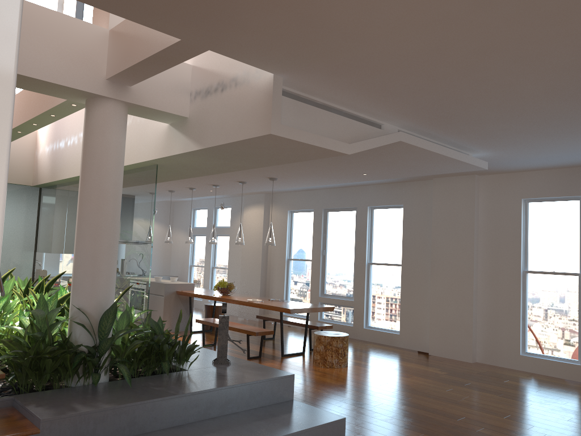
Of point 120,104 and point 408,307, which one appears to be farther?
point 408,307

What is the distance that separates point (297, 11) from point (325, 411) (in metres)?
3.03

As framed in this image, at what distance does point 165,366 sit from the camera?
414 cm

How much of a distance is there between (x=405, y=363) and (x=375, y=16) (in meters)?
5.36

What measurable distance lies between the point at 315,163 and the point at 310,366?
2.59 meters

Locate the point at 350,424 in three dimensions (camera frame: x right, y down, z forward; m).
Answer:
(0.51, 1.75, 4.26)

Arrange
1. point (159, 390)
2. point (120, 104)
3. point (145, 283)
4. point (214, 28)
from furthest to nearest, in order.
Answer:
point (145, 283) > point (120, 104) > point (159, 390) > point (214, 28)

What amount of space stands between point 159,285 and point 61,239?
2.26m

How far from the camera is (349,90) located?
12.9 ft

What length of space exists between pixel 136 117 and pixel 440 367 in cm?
496

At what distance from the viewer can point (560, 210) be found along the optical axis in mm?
6702

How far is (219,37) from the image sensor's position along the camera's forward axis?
10.1 feet

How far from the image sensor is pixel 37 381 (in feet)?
12.1

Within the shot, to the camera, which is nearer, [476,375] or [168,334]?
[168,334]

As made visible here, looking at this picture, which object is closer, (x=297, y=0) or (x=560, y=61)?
(x=297, y=0)

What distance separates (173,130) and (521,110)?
305 cm

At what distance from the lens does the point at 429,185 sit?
8026 millimetres

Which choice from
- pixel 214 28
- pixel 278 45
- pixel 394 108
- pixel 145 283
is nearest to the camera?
pixel 214 28

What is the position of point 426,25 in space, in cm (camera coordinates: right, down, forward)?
(75, -107, 279)

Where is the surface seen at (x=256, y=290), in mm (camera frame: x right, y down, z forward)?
(-731, 1540, 10709)

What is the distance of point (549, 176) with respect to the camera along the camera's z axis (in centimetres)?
672

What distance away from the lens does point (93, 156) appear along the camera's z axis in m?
3.92

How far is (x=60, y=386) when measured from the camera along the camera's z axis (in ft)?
12.4
